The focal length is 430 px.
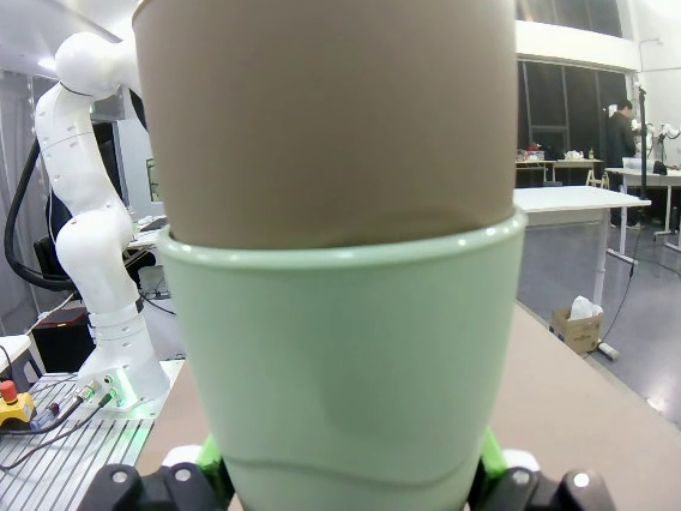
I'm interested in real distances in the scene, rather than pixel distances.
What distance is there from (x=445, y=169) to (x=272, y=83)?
0.03 m

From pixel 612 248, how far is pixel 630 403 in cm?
458.1

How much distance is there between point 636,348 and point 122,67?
2.80 metres

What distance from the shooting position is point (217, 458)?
99 millimetres

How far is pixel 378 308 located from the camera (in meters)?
0.06

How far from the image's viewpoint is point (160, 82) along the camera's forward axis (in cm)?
6.5

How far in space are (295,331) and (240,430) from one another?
2.9cm

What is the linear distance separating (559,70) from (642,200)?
549.2 centimetres

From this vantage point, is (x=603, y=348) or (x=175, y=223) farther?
(x=603, y=348)

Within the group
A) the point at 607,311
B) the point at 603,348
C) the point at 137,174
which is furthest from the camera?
the point at 137,174

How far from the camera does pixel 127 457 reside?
0.62 meters

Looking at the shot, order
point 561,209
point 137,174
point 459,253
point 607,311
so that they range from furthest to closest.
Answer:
point 137,174 → point 607,311 → point 561,209 → point 459,253

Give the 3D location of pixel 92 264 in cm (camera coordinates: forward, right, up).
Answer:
(67.4, -43.9, -1.2)

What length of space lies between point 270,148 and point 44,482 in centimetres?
78.7

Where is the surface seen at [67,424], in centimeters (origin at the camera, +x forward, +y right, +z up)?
(69.5, -55.1, -33.6)

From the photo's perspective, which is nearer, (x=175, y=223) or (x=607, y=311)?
(x=175, y=223)

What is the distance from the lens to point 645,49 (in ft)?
16.83

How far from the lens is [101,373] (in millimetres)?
750

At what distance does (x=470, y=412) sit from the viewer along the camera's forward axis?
8.0 cm

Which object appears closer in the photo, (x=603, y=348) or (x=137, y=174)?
(x=603, y=348)

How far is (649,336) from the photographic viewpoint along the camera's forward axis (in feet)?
7.37

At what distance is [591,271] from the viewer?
353.1 centimetres

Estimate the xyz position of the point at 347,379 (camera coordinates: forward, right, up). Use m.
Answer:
(0.068, 0.001, -0.020)
